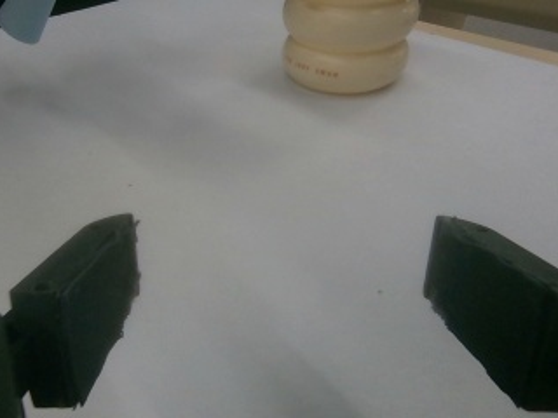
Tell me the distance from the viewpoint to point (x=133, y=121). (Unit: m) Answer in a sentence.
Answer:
Measured from the camera, point (x=133, y=121) is 0.281 m away.
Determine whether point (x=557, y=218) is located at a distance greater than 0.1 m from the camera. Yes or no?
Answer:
Yes
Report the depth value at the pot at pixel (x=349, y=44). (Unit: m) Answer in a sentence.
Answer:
In this image, the depth of the pot at pixel (x=349, y=44) is roughly 0.278 m.
